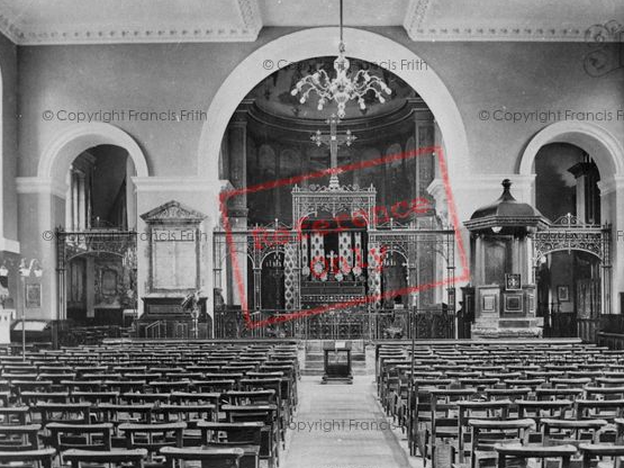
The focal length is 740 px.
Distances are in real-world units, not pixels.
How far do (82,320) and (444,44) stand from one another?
1526cm

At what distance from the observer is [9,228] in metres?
19.7

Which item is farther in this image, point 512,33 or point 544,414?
point 512,33

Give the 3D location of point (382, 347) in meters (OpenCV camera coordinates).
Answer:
(1.33, 2.13, 13.79)

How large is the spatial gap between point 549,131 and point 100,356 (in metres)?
13.6

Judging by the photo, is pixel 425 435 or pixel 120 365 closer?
pixel 425 435

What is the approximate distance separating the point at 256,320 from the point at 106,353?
810 centimetres

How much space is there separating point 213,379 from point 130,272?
1448cm

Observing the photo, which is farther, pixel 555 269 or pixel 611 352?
pixel 555 269

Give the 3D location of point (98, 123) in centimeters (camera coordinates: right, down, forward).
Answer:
(-583, -302, 2039)

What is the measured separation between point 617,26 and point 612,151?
329 centimetres

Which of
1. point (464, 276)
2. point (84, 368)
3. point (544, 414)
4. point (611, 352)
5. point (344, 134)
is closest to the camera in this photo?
point (544, 414)

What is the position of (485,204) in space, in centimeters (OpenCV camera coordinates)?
(469, -81, 1975)

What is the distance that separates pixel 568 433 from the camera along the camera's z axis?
645 cm

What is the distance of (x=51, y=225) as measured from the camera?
20.3m

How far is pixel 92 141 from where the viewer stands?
69.5 ft

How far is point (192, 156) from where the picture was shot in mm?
20309

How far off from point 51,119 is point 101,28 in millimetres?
2822

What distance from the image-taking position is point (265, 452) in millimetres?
6122

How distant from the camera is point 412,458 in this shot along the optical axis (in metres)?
7.65

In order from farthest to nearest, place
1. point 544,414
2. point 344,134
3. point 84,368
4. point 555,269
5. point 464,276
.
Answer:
point 344,134 → point 555,269 → point 464,276 → point 84,368 → point 544,414

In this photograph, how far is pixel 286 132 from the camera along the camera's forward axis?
29319 mm

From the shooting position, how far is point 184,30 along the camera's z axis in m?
20.2
